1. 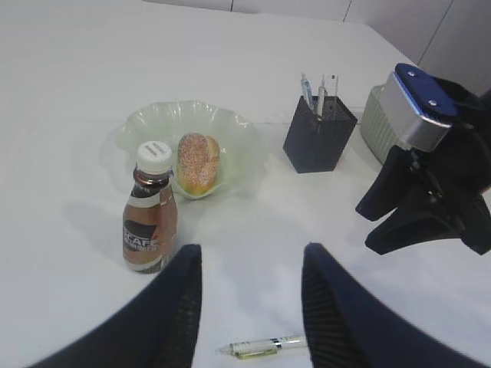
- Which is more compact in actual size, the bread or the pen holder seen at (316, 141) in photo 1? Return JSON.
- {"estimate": "bread"}
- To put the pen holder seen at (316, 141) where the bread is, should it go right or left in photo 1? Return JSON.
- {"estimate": "left"}
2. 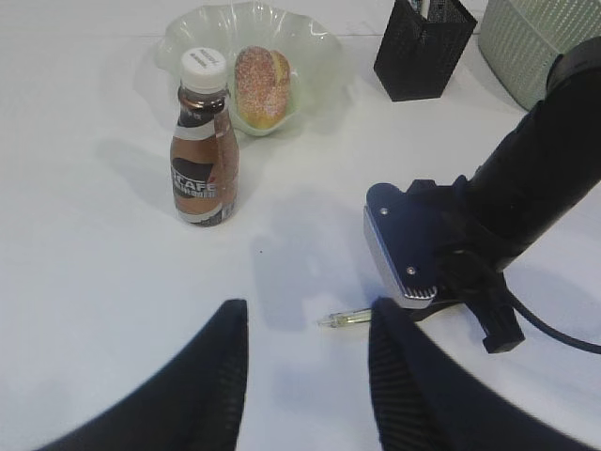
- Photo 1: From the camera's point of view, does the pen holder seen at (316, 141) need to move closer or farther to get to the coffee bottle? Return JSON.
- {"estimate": "closer"}
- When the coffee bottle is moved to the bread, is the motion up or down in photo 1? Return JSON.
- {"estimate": "up"}
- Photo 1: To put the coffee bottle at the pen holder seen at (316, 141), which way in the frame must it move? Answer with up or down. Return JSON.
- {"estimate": "up"}
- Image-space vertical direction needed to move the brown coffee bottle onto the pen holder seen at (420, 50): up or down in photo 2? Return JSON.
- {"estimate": "up"}
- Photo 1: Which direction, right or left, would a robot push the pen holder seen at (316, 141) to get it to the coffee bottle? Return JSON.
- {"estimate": "left"}
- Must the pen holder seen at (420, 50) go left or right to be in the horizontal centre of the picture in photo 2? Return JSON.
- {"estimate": "left"}
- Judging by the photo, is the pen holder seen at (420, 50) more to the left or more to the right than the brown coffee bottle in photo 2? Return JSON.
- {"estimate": "right"}
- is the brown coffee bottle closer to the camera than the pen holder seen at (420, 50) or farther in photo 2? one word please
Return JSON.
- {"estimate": "closer"}
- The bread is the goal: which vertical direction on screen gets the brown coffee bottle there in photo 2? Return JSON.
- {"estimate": "up"}
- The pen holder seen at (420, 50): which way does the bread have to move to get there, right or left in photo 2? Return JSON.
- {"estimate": "right"}
